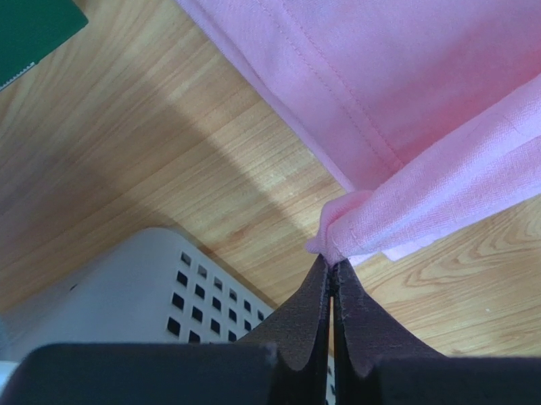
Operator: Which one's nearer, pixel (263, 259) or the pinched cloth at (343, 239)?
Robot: pinched cloth at (343, 239)
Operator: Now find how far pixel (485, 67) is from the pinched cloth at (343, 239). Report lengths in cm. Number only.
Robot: 8.7
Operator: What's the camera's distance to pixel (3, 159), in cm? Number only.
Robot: 21.3
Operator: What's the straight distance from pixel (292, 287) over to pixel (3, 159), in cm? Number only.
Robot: 15.1
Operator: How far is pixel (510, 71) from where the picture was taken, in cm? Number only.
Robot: 15.4
